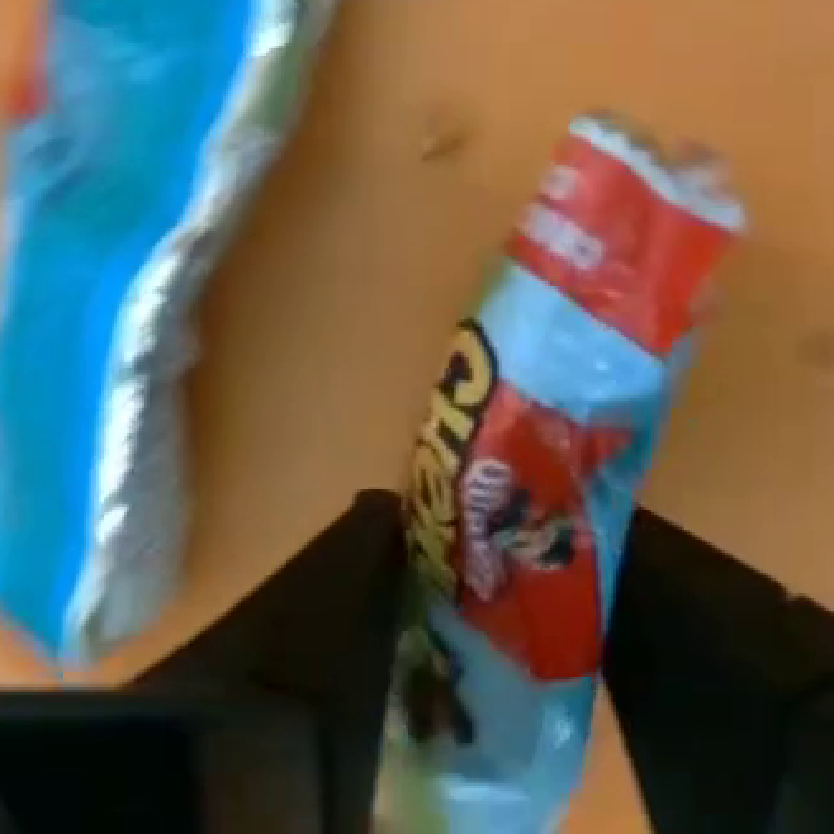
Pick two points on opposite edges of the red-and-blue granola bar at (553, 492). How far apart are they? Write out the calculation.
Actual size ≈ 2.4 cm
Endpoints: (415, 452), (631, 516)
Apparent size = √((631 - 415)² + (516 - 452)²) = 225 px
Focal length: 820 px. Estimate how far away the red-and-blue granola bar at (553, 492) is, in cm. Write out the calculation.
Depth = focal length · actual size / apparent size = 820 · 2.4 / 225 = 8.7 cm
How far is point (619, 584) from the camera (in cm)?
8.8
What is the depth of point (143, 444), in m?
0.11
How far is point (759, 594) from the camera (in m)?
0.07
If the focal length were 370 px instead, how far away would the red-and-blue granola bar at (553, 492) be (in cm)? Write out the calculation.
Depth = focal length · actual size / apparent size = 370 · 2.4 / 225 = 3.9 cm
